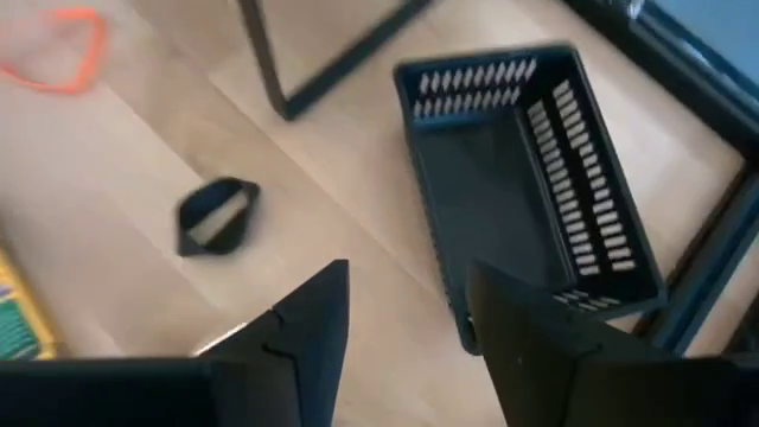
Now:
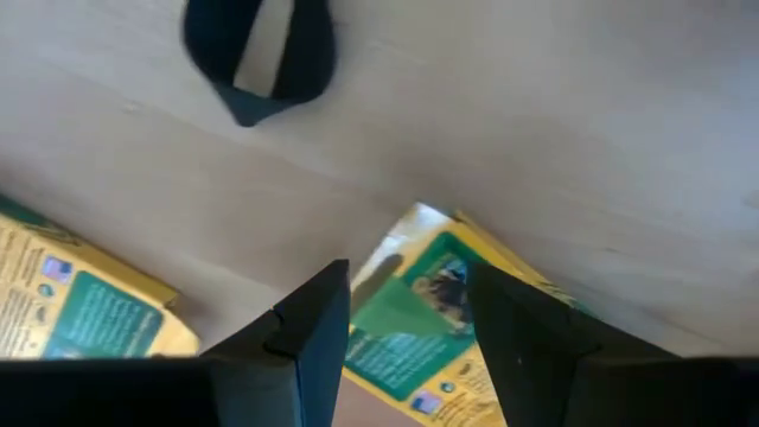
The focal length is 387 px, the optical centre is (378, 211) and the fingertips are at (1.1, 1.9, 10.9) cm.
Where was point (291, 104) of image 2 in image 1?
[210, 253]
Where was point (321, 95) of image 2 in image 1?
[227, 255]
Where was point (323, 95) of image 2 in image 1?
[228, 255]
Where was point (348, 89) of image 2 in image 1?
[242, 257]
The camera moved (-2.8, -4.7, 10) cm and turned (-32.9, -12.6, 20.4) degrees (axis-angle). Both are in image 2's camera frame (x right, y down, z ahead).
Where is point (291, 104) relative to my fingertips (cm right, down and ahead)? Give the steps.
Match in image 1: (210, 253)
Lens distortion: small
Without the rotation = (210, 253) rotated by (32.9, 12.6, -20.4) degrees = (281, 70)
Parallax in y = 70 - 104 = -34 px
Pixels from centre = 70 - 211 = -141 px
Depth = (focal length * move down - pixels from centre * move ahead) / parallax = (387 * (-4.7) - (-141) * 10) / (-34) = (-1818.9 - (-1410)) / (-34) = -408.9 / (-34) = 12.0 cm
Right of the camera = (x - centre x) * depth / focal length = (291 - 378) * 12.0 / 387 = -2.7 cm
Down from the camera = (y - centre y) * depth / focal length = (104 - 211) * 12.0 / 387 = -3.3 cm
Offset = (right, down, depth) - fingertips = (-2.7, -3.3, 12.0) - (1.1, 1.9, 10.9) = (-3.8, -5.2, 1.1) cm
If I closed now, would that point be between the fingertips? no
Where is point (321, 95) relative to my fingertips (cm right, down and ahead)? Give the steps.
Match in image 1: (227, 255)
Lens distortion: small
Without the rotation = (227, 255) rotated by (32.9, 12.6, -20.4) degrees = (296, 66)
Parallax in y = 66 - 95 = -29 px
Pixels from centre = 66 - 211 = -145 px
Depth = (focal length * move down - pixels from centre * move ahead) / parallax = (387 * (-4.7) - (-145) * 10) / (-29) = (-1818.9 - (-1450)) / (-29) = -368.9 / (-29) = 12.7 cm
Right of the camera = (x - centre x) * depth / focal length = (321 - 378) * 12.7 / 387 = -1.9 cm
Down from the camera = (y - centre y) * depth / focal length = (95 - 211) * 12.7 / 387 = -3.8 cm
Offset = (right, down, depth) - fingertips = (-1.9, -3.8, 12.7) - (1.1, 1.9, 10.9) = (-3.0, -5.7, 1.8) cm
If I closed now, would that point be between the fingertips? no
